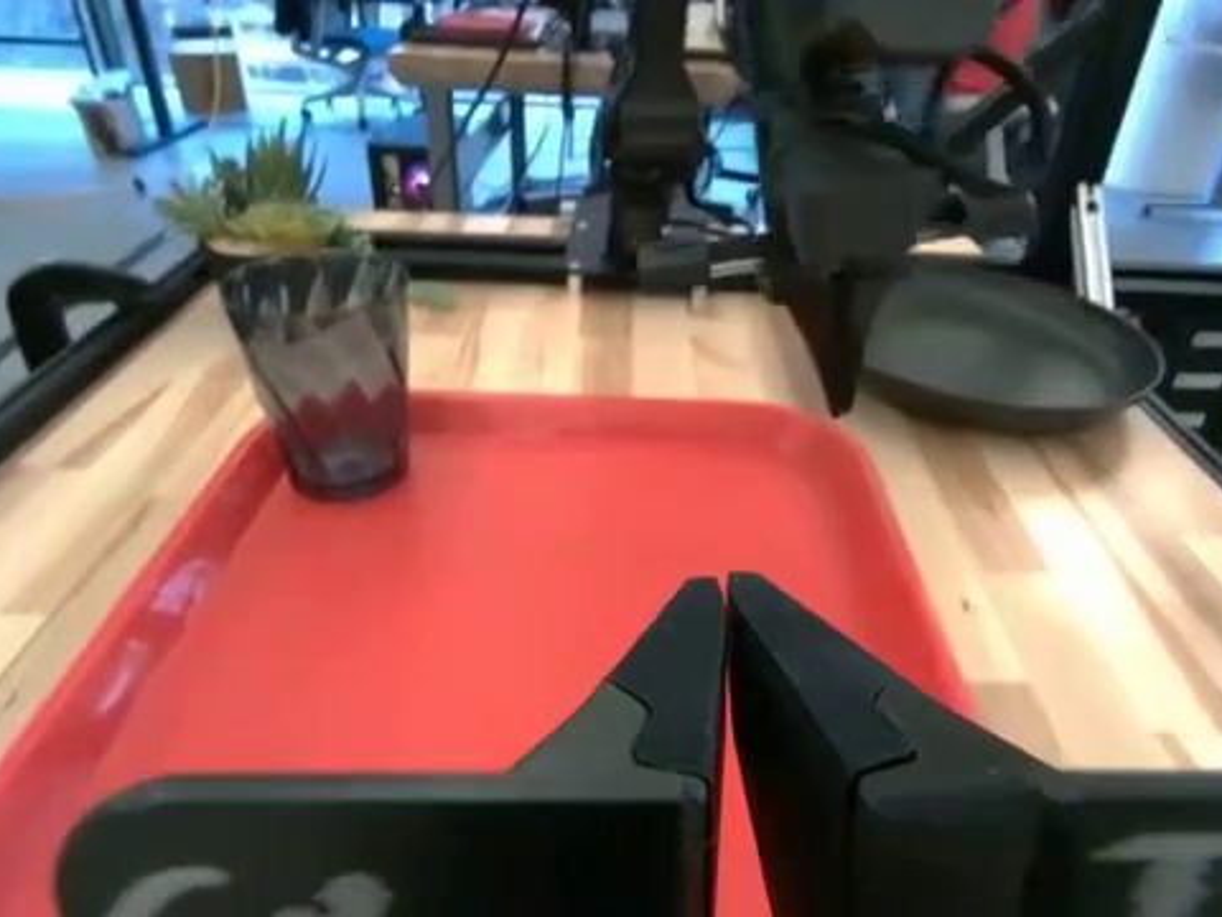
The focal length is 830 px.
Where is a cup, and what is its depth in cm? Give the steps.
Position in the image: (316, 301)
Edges: (311, 253), (315, 498)
Apparent size = √((315 − 311)² + (498 − 253)²) = 245 px
Real size ≈ 12.8 cm
Depth = focal length × real size ÷ apparent size = 830 × 12.8 ÷ 245 = 43.4 cm
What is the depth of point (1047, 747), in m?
0.340
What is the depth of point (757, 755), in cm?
8.6
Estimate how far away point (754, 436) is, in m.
0.509
